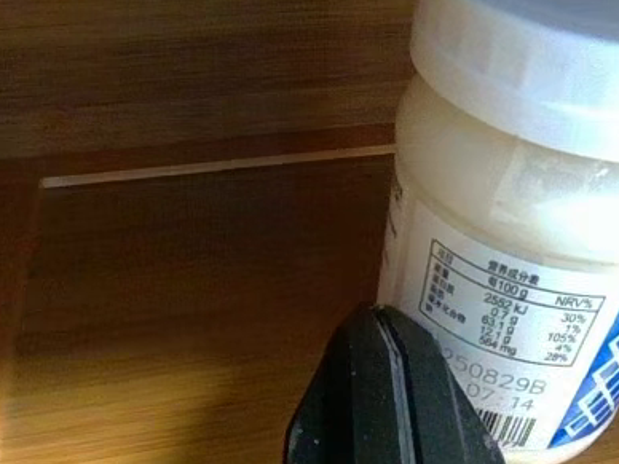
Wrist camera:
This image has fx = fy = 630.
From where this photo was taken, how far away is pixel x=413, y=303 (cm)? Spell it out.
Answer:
Eleven centimetres
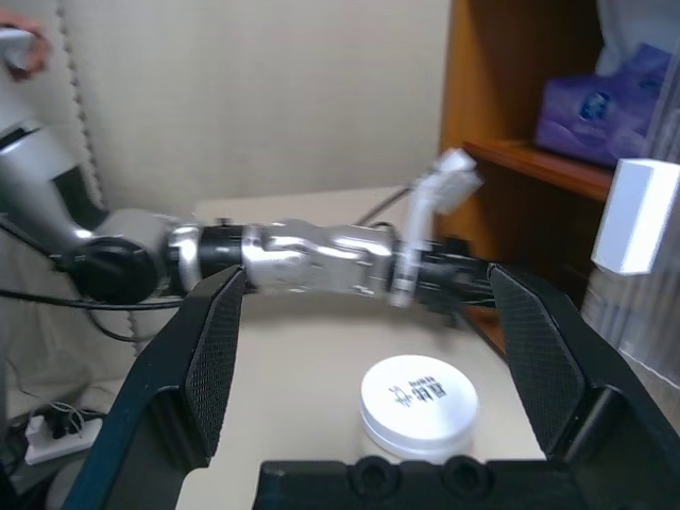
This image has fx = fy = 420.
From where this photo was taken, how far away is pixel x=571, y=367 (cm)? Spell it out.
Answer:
Seven centimetres
